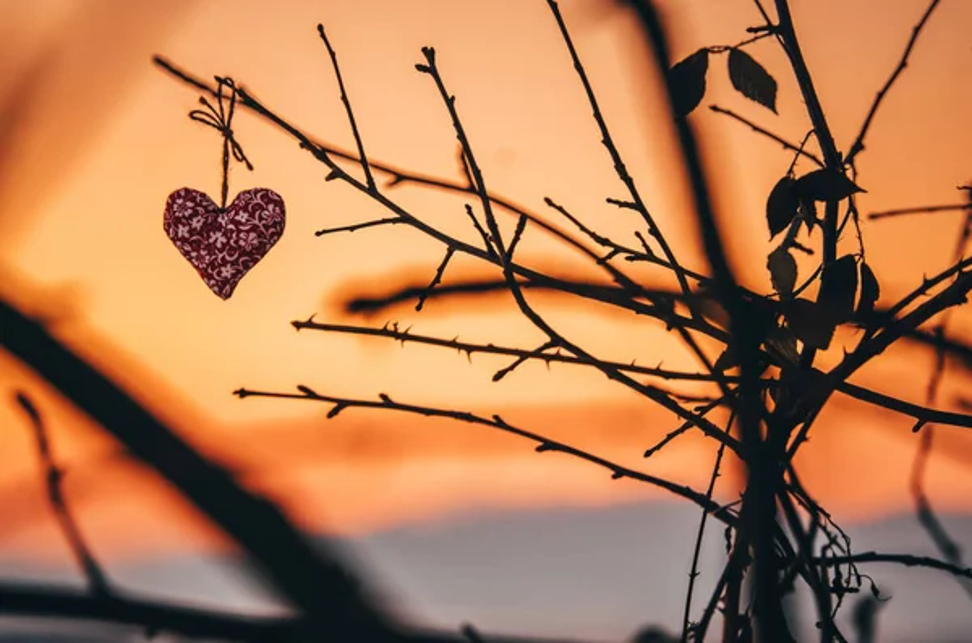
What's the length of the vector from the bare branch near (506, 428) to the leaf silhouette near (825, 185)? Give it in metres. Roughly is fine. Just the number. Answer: 0.3
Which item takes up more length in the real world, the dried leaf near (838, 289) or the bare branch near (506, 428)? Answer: bare branch
